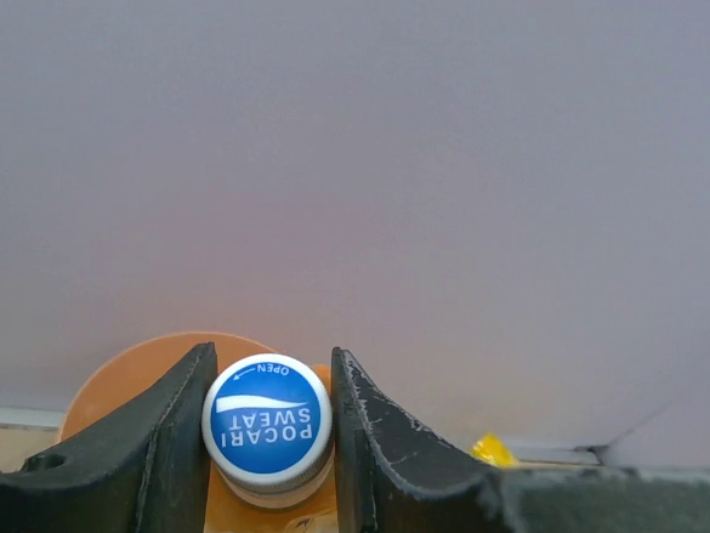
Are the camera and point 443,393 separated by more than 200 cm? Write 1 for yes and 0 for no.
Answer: 0
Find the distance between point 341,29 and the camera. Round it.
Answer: approx. 38 cm
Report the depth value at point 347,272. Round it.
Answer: approx. 54 cm
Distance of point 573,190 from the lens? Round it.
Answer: approx. 52 cm
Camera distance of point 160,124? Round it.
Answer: approx. 40 cm
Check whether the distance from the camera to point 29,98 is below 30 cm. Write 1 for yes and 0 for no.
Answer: 0
